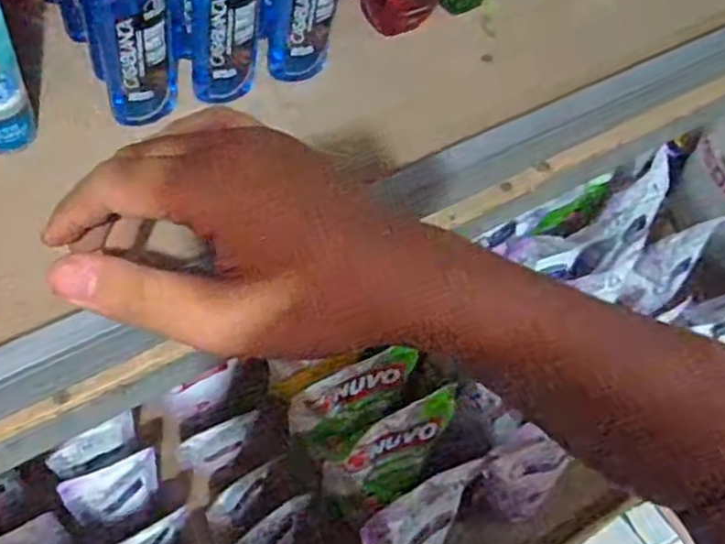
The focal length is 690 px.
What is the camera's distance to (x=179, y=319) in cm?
24.3

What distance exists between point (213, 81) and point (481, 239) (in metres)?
0.454

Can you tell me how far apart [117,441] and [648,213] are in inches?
25.68

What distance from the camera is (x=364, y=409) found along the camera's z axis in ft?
2.208

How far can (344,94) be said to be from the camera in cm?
45.7

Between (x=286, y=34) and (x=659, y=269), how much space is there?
545 mm

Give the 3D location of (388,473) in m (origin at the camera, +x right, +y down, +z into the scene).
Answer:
(0.018, 0.182, 0.655)

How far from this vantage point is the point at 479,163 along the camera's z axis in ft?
1.385

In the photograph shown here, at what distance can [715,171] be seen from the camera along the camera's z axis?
0.886 metres

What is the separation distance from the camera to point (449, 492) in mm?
639

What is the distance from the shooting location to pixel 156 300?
0.238 m

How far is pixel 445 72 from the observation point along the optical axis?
19.23 inches

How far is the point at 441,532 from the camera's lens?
0.665 m

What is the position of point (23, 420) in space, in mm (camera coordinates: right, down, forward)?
(-164, 71, 317)

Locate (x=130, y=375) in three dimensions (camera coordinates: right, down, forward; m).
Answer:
(-0.119, 0.051, 0.339)

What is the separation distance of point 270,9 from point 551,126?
0.190 meters

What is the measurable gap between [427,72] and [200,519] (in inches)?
17.85
